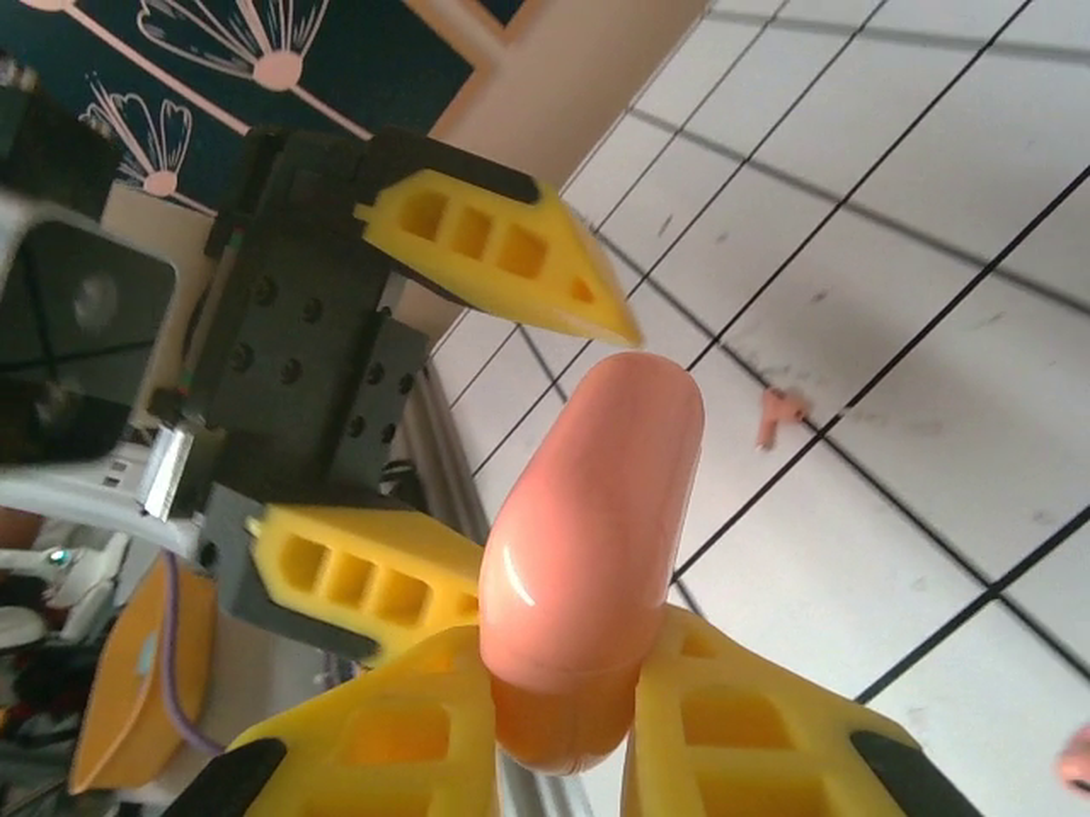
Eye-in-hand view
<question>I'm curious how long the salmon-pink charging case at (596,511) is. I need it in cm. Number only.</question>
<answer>5.7</answer>
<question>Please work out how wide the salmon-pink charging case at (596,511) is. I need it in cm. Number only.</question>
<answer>2.1</answer>
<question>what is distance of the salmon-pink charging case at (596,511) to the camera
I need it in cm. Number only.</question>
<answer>7.3</answer>
